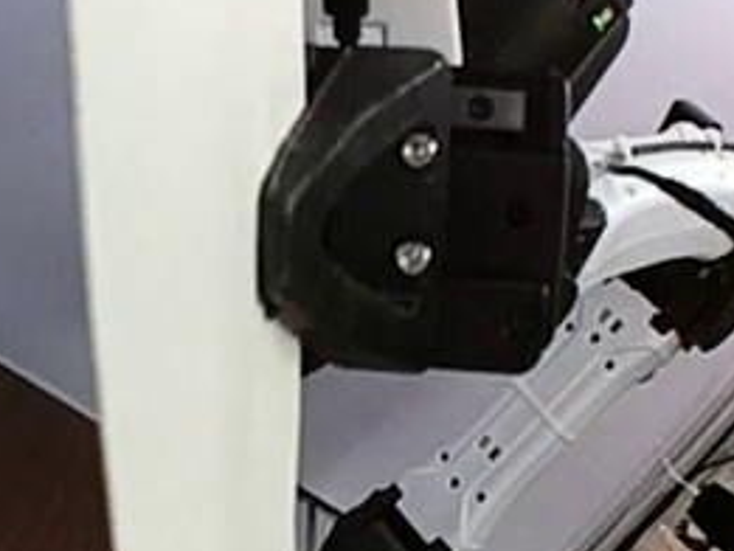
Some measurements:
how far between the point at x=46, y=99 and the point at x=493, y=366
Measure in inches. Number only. 23.1
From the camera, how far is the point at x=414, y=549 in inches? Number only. 21.9
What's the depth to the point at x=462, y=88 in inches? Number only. 8.3
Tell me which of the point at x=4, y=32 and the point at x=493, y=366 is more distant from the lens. point at x=4, y=32
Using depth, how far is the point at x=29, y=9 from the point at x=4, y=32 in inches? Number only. 1.1
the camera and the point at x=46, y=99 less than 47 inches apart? Yes.
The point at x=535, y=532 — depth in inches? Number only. 32.9
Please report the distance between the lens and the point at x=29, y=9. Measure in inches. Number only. 26.6
